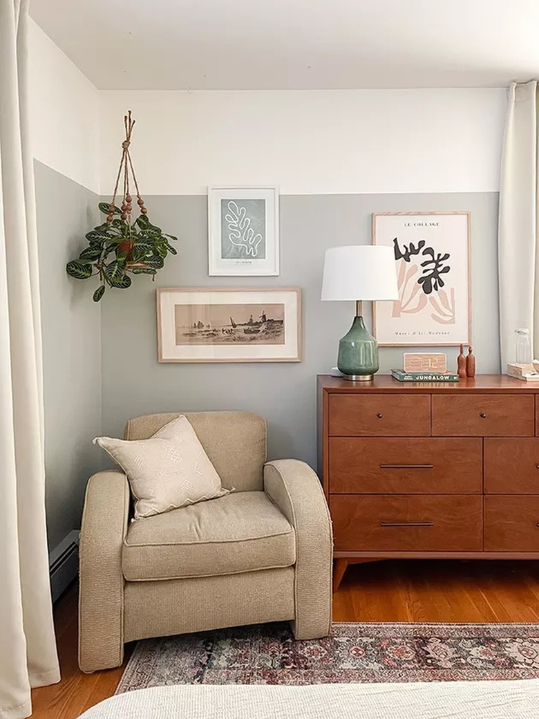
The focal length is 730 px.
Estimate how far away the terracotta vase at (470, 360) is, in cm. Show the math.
Edges: (470, 346), (470, 378)
True size ≈ 16.0 cm
Size in the image = 378 - 346 = 32 px
Distance from the camera = focal length × true size / size in the image = 730 × 16.0 / 32 = 365.0 cm
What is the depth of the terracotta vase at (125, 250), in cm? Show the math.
Edges: (129, 239), (126, 261)
True size ≈ 10.7 cm
Size in the image = √((129 - 126)² + (261 - 239)²) = 22 px
Distance from the camera = focal length × true size / size in the image = 730 × 10.7 / 22 = 355.0 cm
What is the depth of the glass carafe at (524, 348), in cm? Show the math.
Edges: (522, 328), (524, 364)
True size ≈ 17.9 cm
Size in the image = √((524 - 522)² + (364 - 328)²) = 36 px
Distance from the camera = focal length × true size / size in the image = 730 × 17.9 / 36 = 363.0 cm
